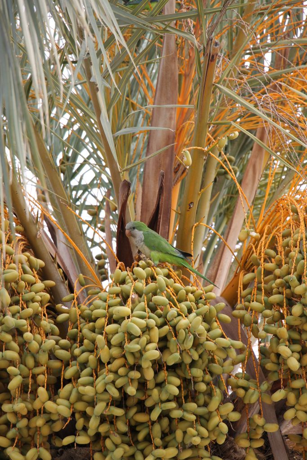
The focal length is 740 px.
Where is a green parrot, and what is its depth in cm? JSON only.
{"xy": [157, 247], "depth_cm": 193.0}
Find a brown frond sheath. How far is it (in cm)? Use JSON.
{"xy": [121, 225], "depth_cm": 193.3}
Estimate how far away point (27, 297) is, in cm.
177.5
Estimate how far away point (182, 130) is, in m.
2.354
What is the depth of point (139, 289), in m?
1.731
